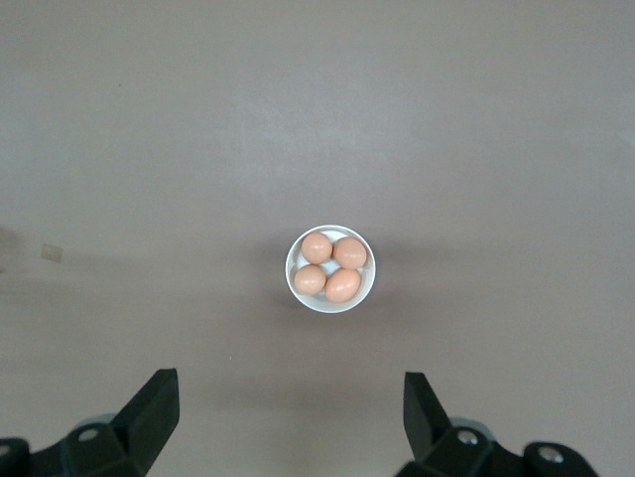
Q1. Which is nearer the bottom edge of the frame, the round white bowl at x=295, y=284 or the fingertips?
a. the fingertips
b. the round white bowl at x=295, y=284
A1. a. the fingertips

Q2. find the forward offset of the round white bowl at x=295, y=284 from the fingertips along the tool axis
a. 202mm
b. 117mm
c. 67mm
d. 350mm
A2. d. 350mm

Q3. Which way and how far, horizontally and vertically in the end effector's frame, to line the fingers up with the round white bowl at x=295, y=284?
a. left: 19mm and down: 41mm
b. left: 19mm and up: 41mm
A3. a. left: 19mm and down: 41mm

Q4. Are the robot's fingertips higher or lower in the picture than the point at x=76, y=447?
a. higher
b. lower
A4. a. higher

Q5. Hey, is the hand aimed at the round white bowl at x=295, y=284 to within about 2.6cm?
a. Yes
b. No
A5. b. No

